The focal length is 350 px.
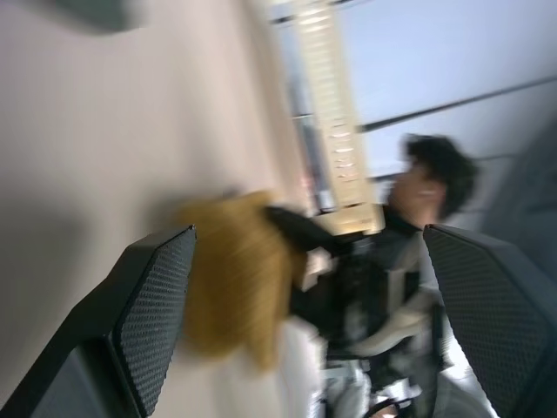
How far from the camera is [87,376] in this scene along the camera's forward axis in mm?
56

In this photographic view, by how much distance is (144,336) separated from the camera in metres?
0.066

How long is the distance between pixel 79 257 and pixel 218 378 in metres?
0.085

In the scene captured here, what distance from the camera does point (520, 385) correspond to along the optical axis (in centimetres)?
6.2

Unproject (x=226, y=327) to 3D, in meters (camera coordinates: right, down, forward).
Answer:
(-0.021, 0.046, 0.135)

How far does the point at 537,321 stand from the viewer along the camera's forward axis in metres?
0.058

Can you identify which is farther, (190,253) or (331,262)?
(331,262)

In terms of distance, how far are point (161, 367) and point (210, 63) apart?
197 millimetres

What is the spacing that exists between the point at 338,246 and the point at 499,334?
17.9 centimetres

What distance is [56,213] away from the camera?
87 mm

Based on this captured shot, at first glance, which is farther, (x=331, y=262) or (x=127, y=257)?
(x=331, y=262)

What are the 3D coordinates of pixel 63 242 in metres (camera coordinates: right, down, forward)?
(-0.055, 0.008, 0.087)

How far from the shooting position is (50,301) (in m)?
0.080

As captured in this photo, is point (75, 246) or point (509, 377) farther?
point (75, 246)

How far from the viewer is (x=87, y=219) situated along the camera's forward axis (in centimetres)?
9.6

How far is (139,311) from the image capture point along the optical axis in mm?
64

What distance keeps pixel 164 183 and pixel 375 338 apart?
16.9cm
